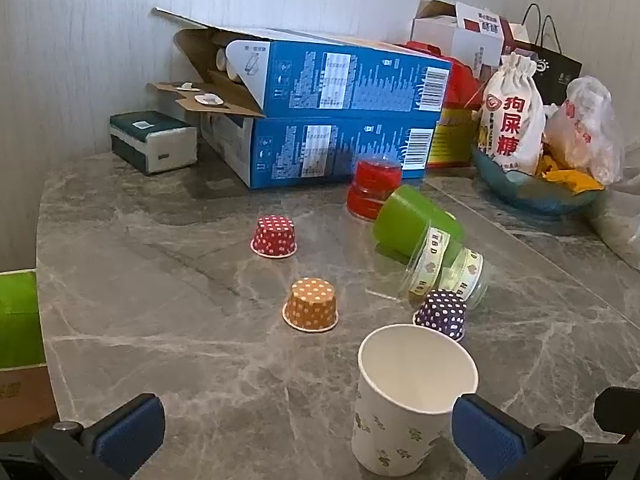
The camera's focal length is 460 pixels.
Numbering the items starting from the image's right edge, which gets number 1, the red cup @ (274,240) or the green cup @ (401,223)?
Answer:
The green cup
Suppose the red cup @ (274,240) got nudged directly toward the white paper cup @ (416,372). Would it move to the right or left in the image?
Answer:
Right
If the photo were a map with north at the top, would the red cup @ (274,240) be north of the white paper cup @ (416,372)?
Answer:
Yes
Would a student be correct in claiming the camera is closer to the green cup @ (401,223) than to the white paper cup @ (416,372)?
Answer:
No
If you spun the picture half a turn, which of the white paper cup @ (416,372) or the red cup @ (274,240) would sit lower in the frame?
Answer:
The red cup
